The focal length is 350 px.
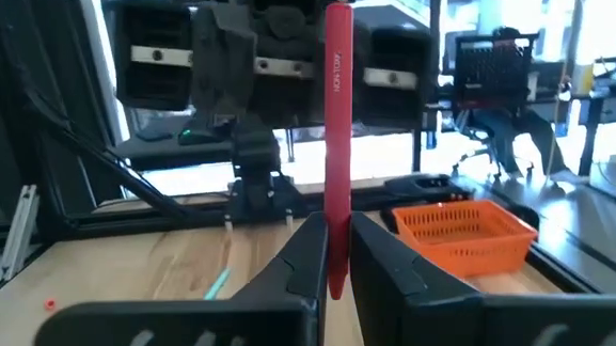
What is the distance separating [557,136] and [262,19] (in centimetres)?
369.0

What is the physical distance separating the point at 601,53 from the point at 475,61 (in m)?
2.50

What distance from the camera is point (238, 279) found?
1.507 ft

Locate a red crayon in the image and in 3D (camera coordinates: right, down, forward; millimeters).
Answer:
(337, 136), at (9, -11, 102)

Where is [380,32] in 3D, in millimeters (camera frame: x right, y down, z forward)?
(36, -70, 172)

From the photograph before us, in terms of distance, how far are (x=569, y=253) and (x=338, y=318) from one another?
2.14 m

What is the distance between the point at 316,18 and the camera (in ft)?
0.65

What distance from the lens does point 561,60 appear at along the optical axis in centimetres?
232.2

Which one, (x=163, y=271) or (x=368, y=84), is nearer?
(x=368, y=84)

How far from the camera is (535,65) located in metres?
2.19

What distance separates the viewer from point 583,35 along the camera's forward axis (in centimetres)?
340.2

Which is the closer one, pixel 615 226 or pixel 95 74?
pixel 615 226

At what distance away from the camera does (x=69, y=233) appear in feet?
1.92

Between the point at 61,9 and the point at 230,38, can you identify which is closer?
the point at 230,38

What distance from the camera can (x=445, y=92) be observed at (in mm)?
2199

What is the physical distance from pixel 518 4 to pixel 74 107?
160.53 inches

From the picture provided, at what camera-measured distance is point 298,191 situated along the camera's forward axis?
2.143 feet

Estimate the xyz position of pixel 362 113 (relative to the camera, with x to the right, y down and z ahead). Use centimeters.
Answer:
(2.9, -3.2, 18.4)
